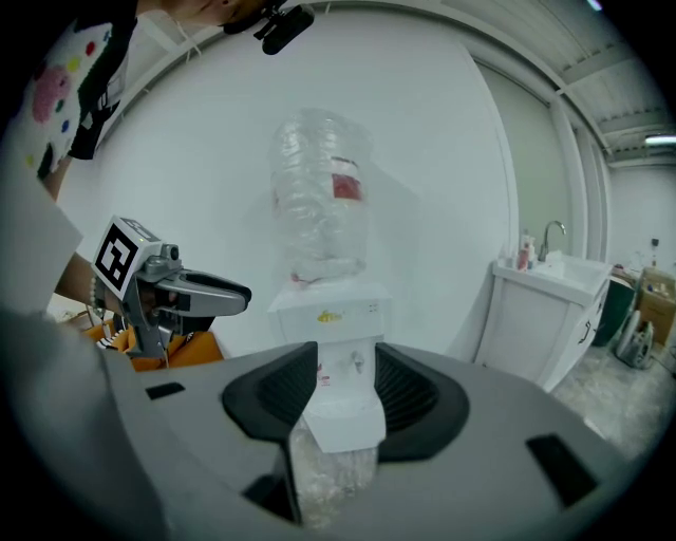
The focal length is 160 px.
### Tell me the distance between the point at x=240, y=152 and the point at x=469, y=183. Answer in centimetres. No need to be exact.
About 107 centimetres

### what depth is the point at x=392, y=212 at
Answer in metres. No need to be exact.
About 0.62 metres

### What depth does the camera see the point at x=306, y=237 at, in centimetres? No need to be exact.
About 35 centimetres

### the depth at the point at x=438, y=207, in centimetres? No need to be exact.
About 61 centimetres

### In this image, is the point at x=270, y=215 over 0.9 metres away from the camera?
No

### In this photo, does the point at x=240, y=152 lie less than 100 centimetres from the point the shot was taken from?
Yes

